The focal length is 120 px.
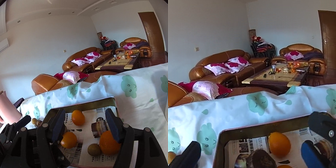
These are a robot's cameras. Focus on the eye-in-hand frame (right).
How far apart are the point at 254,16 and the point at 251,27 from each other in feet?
1.632

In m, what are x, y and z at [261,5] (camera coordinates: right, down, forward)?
(0.367, -3.090, 3.954)

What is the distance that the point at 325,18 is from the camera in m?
3.150

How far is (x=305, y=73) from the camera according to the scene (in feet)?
5.749

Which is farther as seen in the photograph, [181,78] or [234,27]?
[234,27]

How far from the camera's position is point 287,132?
205mm

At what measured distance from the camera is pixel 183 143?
0.206 m

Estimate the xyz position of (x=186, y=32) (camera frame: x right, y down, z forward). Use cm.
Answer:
(-144.2, -124.8, 230.2)

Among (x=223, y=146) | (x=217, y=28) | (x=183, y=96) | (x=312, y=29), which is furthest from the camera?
(x=312, y=29)

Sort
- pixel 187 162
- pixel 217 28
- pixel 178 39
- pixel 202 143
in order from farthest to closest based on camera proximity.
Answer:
pixel 217 28 > pixel 178 39 > pixel 202 143 > pixel 187 162

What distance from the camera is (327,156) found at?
0.122 m

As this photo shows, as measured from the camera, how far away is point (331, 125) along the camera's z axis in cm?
7.5

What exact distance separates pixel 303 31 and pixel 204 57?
3256 millimetres

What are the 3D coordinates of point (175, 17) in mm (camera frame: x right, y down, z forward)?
(-1630, -1574, 1992)

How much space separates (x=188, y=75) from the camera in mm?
2417

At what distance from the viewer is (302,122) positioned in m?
0.200

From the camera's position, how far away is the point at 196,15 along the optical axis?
2.461 metres

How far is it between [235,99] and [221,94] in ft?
3.855

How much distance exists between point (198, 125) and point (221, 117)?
55 millimetres

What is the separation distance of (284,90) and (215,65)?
1551 mm

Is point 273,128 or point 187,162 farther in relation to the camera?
point 273,128

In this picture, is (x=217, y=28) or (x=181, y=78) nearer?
(x=181, y=78)

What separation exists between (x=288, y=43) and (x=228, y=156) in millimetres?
4385
